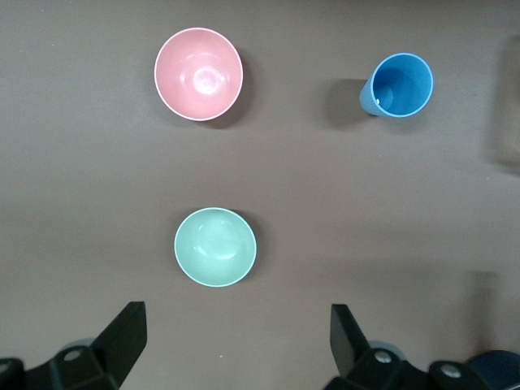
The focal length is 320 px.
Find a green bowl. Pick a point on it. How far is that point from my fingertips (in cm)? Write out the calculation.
Where the fingertips would meet: at (241, 310), depth ≈ 16.4 cm
Green bowl: at (215, 243), depth ≈ 56.3 cm
Forward = object depth − fingertip depth = 56.3 − 16.4 = 39.9 cm
Right of the fingertips ≈ -7.2 cm
Down from the fingertips ≈ 2.4 cm
Distance = √(forward² + right² + down²) = √(39.9² + (-7.2)² + 2.4²) = 40.6 cm
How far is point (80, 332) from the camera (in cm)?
60.6
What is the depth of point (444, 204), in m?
0.541
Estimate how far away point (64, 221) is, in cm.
57.2
